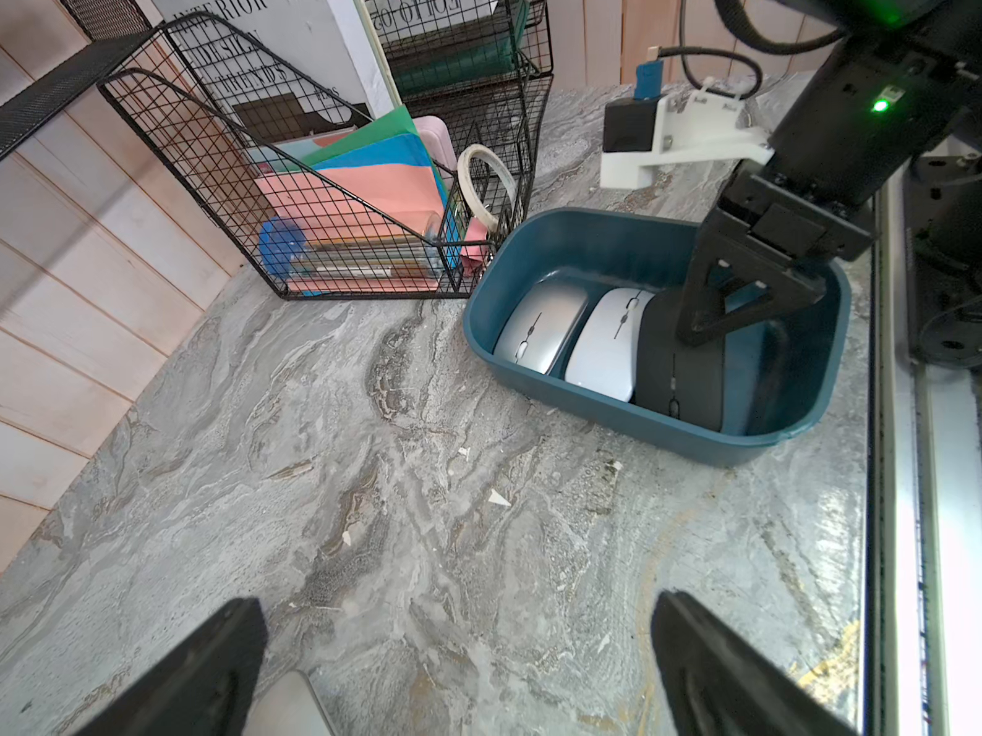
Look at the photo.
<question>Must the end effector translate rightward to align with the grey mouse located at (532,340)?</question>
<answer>Yes</answer>
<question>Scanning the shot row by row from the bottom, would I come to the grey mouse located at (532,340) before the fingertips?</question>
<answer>No.</answer>
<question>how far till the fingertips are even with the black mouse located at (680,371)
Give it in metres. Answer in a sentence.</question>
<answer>Looking down the gripper's axis, the fingertips are behind the black mouse located at (680,371) by 0.215 metres.</answer>
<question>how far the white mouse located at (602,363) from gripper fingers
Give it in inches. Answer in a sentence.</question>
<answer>The distance from the fingertips to the white mouse located at (602,363) is 10.4 inches.</answer>
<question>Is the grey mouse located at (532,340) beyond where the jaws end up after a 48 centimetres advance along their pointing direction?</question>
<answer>No</answer>
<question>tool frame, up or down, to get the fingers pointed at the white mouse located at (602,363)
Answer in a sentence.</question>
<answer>In the end effector's frame, the vertical direction toward the white mouse located at (602,363) is down.</answer>
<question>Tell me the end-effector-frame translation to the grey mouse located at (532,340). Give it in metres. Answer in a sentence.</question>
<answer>The fingertips will meet the grey mouse located at (532,340) after a gripper-frame move of 0.064 metres right, 0.050 metres down and 0.269 metres forward.</answer>
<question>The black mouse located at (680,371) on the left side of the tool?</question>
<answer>No</answer>
